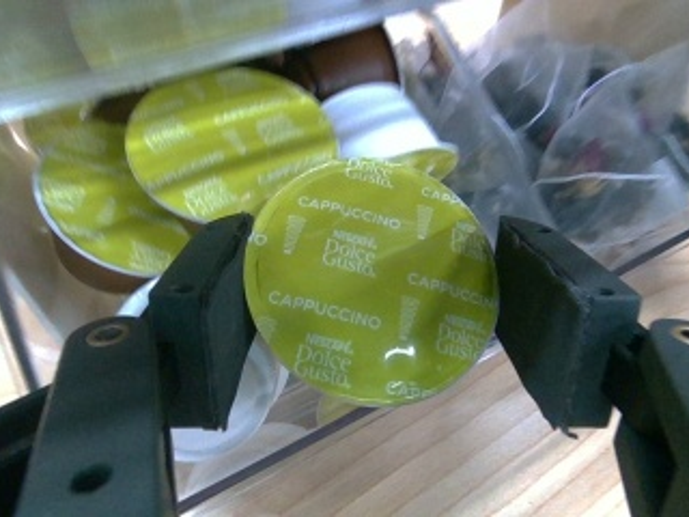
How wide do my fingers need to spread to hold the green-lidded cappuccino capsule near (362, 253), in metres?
about 0.047 m
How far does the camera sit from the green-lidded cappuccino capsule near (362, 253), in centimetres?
about 8.6 cm
